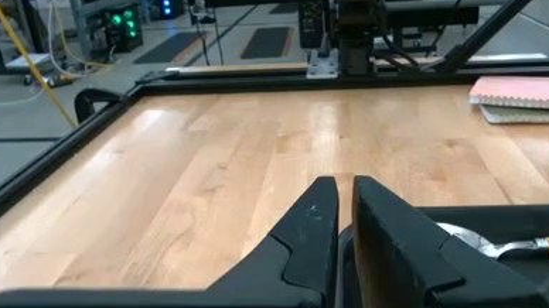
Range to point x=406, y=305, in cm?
Its depth is about 6.8 centimeters.
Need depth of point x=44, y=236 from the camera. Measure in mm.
Close to 433 millimeters.
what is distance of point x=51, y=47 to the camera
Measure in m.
Around 4.358 meters.
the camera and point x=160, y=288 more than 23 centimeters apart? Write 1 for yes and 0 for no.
1
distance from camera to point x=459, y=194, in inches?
It's roughly 16.8 inches from the lens.
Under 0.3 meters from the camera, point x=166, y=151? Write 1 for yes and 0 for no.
0
